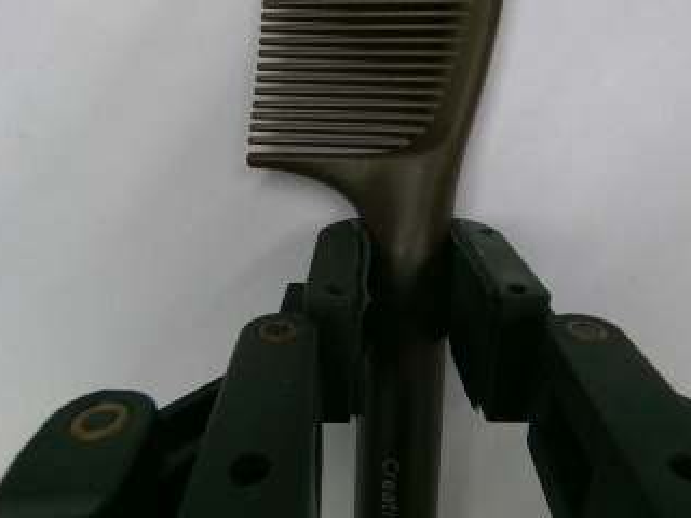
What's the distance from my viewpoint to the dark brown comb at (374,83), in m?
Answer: 0.091 m
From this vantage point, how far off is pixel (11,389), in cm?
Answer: 12.4 cm
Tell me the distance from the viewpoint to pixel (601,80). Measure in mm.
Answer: 97 mm
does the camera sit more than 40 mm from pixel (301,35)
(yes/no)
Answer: yes
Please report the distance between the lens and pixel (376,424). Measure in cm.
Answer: 9.4 cm
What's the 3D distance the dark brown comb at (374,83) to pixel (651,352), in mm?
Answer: 85 mm
